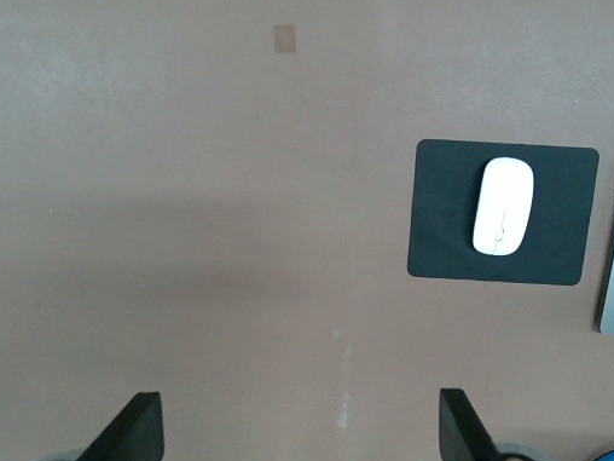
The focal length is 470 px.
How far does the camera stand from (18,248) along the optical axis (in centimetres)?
59.6

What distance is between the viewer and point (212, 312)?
0.591m

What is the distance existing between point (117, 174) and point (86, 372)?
0.263 m

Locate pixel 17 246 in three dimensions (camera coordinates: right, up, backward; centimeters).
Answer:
(-35.7, -1.9, -59.5)

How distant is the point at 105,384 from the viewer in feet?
2.046

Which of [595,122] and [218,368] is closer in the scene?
[595,122]

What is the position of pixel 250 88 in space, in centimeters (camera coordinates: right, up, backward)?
(-6.3, 16.0, -53.2)

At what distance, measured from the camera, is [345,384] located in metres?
0.595

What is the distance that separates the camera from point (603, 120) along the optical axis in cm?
50.5

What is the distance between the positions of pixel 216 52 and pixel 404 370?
441mm

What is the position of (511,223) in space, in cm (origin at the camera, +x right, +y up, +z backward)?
(22.9, 0.8, -51.2)

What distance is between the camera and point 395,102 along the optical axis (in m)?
0.521

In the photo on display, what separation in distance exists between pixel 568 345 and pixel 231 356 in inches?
16.53

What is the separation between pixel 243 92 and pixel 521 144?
32.2cm

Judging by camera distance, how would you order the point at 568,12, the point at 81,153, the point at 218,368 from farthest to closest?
the point at 218,368, the point at 81,153, the point at 568,12

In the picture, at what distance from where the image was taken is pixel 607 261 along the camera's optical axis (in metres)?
0.536

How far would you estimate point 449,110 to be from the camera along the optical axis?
518 millimetres

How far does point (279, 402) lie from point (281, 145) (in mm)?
325

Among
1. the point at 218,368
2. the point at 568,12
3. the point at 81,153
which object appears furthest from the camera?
the point at 218,368

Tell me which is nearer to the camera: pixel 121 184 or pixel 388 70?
pixel 388 70

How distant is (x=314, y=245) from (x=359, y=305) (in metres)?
0.093

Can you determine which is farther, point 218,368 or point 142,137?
point 218,368

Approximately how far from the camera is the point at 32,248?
59.4cm
